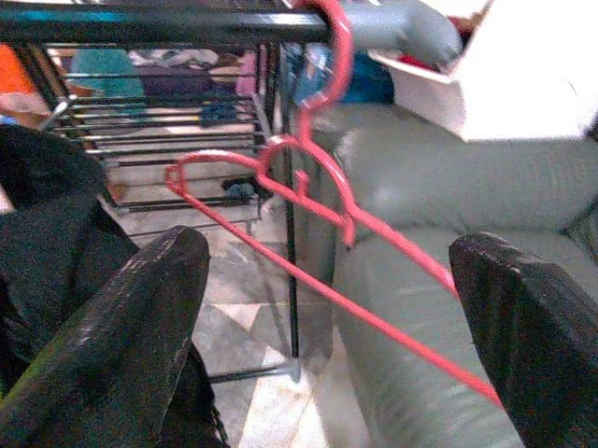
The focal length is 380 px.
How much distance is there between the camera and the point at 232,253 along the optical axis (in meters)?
1.296

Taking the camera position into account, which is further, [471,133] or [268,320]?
[268,320]

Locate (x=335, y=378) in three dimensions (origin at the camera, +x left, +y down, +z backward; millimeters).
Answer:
(-87, 389, -917)

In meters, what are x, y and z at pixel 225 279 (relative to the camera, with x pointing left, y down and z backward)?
(0.238, 0.190, -1.191)

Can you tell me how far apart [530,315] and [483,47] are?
0.701 meters

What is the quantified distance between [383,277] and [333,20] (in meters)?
0.511

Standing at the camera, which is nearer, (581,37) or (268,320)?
(581,37)

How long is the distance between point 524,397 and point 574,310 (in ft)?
0.070

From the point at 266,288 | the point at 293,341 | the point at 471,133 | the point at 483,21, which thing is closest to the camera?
the point at 483,21

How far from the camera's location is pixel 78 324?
0.061 meters

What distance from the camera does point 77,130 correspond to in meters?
0.970

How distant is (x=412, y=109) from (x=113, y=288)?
89.2 cm

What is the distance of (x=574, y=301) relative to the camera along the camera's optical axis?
64mm

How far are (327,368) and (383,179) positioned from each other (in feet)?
1.709

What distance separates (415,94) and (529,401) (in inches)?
33.42

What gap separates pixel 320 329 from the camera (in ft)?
3.409

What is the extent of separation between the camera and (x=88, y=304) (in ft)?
0.213

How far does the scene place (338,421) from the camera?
83.6 cm

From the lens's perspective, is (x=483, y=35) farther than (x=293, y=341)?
No

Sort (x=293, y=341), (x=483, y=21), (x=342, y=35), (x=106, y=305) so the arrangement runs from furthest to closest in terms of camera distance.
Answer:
1. (x=293, y=341)
2. (x=483, y=21)
3. (x=342, y=35)
4. (x=106, y=305)

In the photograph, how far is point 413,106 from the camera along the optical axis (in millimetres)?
858

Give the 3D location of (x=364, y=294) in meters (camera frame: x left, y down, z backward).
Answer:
(-0.112, 0.130, -0.652)

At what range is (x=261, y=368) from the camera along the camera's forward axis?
0.934 m
